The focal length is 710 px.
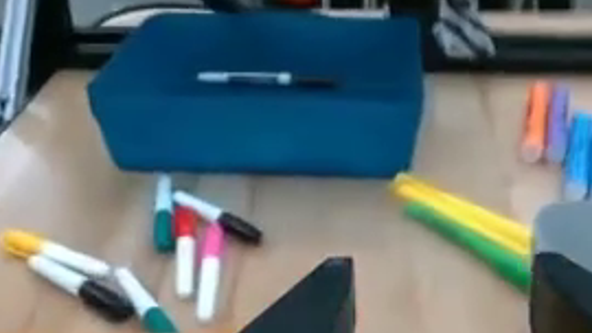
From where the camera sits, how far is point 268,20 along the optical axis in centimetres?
64.5

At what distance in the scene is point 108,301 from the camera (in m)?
0.42

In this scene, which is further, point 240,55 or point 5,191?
point 240,55

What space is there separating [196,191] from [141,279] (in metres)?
0.10

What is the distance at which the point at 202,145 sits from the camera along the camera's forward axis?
539 millimetres

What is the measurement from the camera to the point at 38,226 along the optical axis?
0.51m

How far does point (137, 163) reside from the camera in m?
0.56

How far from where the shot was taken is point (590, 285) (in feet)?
0.29

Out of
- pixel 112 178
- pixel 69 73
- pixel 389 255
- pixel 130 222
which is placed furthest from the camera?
pixel 69 73

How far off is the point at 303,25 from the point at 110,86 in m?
0.18

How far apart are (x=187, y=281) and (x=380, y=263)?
121 mm

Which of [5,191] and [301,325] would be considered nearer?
[301,325]

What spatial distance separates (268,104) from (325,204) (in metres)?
0.08

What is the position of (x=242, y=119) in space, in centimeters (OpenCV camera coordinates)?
(-3.8, -3.4, 52.0)

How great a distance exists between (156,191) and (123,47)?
142mm

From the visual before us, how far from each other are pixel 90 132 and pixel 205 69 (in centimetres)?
12.1

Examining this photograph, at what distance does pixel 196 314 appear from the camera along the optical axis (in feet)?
1.38

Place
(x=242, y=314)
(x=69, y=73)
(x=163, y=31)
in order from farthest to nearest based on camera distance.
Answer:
1. (x=69, y=73)
2. (x=163, y=31)
3. (x=242, y=314)

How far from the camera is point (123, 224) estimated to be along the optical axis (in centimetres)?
50.3

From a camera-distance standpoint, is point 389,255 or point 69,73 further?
point 69,73

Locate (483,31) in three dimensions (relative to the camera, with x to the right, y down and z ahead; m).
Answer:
(0.192, -0.138, 0.707)

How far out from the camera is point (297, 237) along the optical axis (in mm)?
482

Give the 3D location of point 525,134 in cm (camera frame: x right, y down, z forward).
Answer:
(19.4, -2.7, 58.2)
